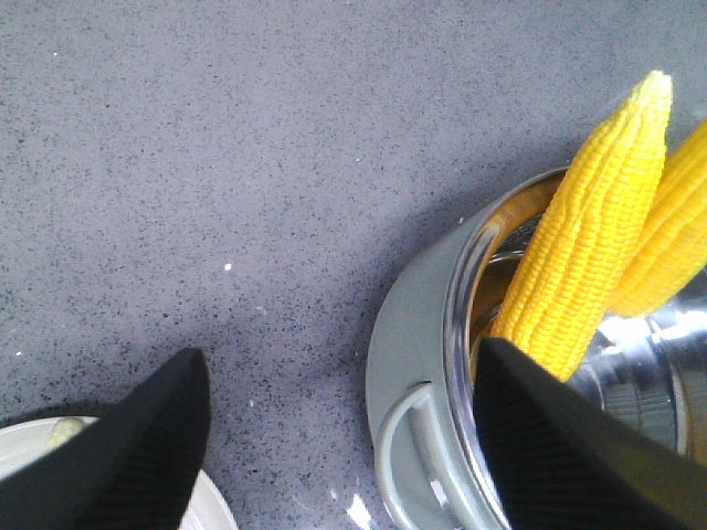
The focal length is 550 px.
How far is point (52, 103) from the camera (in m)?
0.395
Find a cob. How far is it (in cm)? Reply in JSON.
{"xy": [570, 269], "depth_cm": 27.8}
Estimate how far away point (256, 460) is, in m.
0.344
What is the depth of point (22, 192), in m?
0.366
